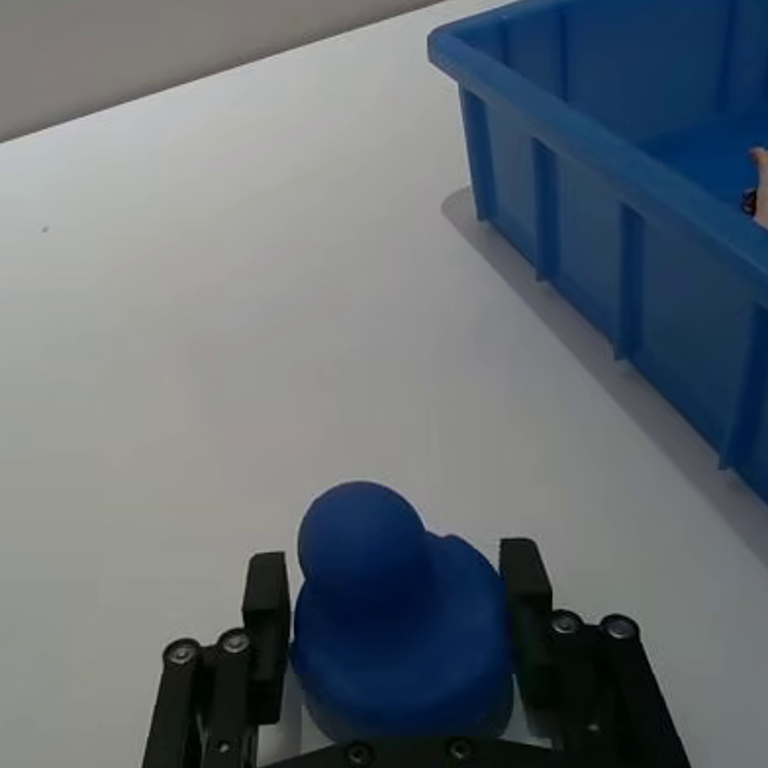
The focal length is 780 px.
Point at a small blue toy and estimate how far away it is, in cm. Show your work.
Position in the image: (388, 596)
Opposite edges: (297, 612), (505, 606)
Size in the image = sqrt((505 - 297)^2 + (612 - 606)^2) = 208 px
Actual size ≈ 4.2 cm
Distance = focal length * actual size / size in the image = 780 * 4.2 / 208 = 15.8 cm
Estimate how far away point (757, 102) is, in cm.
31.5
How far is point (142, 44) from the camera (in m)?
0.469
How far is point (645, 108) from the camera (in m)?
0.298
